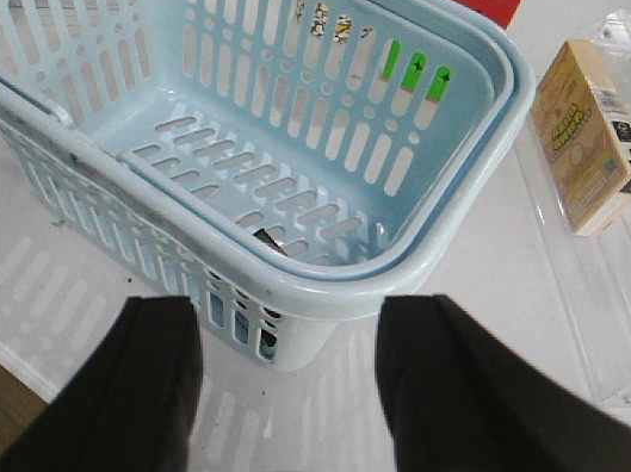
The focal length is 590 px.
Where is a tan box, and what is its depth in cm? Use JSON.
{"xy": [600, 163], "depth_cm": 46.2}
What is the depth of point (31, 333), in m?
0.402
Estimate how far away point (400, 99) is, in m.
0.410
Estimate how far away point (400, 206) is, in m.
0.458
